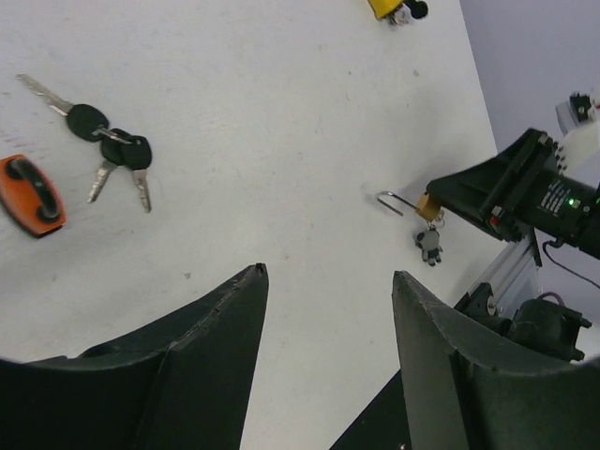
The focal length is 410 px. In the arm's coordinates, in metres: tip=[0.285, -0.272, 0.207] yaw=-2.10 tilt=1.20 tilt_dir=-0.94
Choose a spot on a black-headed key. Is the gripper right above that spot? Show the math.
Black-headed key: pixel (85, 119)
Where the gripper would land: (140, 278)
Error right in the image ≈ -0.045 m
Error up in the image ≈ 0.102 m
Image right, in the arm's axes = (cos(yaw), sin(yaw)) = (cos(-2.10), sin(-2.10)) = (-0.505, -0.863)
Image up, in the arm's axes = (-sin(yaw), cos(yaw)) = (0.863, -0.505)
Move = error right × image right + error up × image up = -0.045 × (-0.505, -0.863) + 0.102 × (0.863, -0.505) = (0.111, -0.013) m
Target = tip + move = (0.285, -0.272) + (0.111, -0.013) = (0.396, -0.285) m
Distance to move = √(0.111² + (-0.013)²) = 0.112 m
Lined up (within 0.02 m)? 0.112 ≥ 0.02, so no
